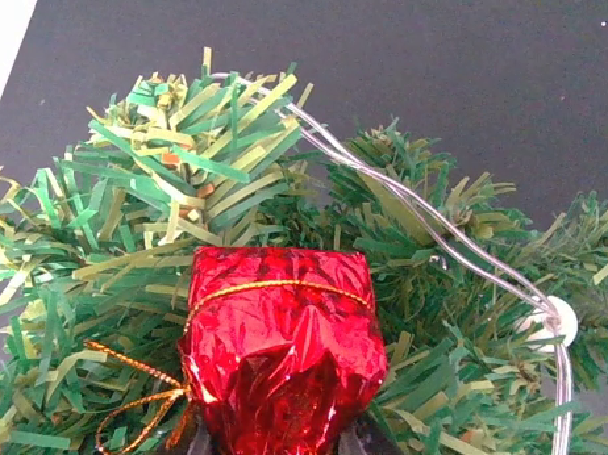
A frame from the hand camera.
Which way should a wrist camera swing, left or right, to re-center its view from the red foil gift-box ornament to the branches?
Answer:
left
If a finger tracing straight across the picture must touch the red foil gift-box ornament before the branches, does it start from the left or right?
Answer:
right
